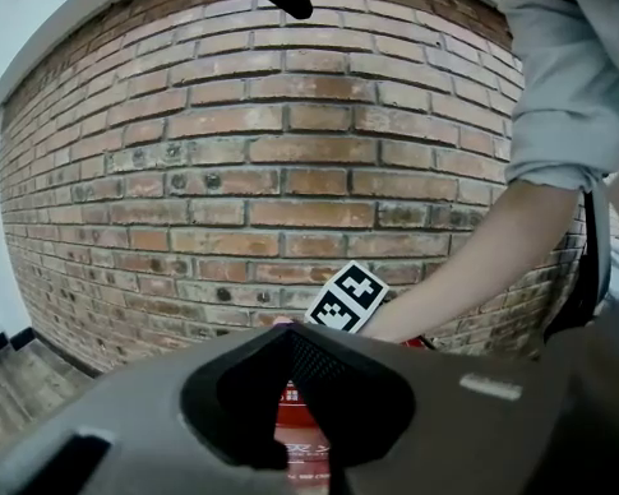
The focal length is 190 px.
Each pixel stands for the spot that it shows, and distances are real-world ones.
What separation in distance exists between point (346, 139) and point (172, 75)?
0.387 metres

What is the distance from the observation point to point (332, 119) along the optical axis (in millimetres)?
307

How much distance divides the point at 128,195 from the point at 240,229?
28.3cm

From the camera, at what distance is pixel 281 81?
0.913ft

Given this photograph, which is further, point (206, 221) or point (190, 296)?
point (190, 296)

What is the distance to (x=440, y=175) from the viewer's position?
351 mm

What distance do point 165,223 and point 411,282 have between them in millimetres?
550

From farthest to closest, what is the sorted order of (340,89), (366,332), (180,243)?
(180,243), (340,89), (366,332)

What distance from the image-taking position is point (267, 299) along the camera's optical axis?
0.398m

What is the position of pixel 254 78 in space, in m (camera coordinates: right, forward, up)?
(-0.094, 0.272, 0.316)

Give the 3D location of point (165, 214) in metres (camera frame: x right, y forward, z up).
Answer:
(-0.299, 0.330, 0.065)

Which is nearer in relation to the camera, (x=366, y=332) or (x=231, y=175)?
(x=366, y=332)

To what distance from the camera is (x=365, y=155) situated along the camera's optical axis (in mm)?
330

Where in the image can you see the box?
(298,399)

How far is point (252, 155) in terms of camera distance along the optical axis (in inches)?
12.38

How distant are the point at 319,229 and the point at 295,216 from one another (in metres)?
0.052

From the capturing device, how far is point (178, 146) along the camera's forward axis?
0.295 meters

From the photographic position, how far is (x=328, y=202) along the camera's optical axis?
350mm
